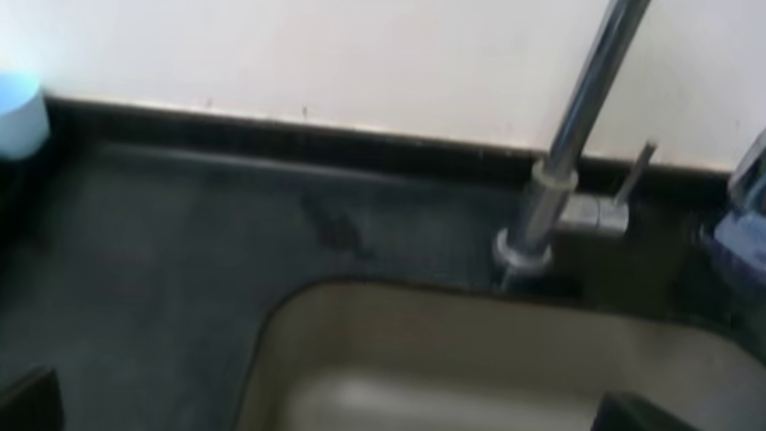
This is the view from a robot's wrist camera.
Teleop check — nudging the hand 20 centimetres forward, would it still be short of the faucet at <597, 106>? Yes.
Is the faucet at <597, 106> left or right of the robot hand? For alignment with the faucet at <597, 106>, the direction of travel is right.
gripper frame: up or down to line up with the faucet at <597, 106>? In gripper coordinates, pointing straight at the faucet at <597, 106> requires the gripper to move down.
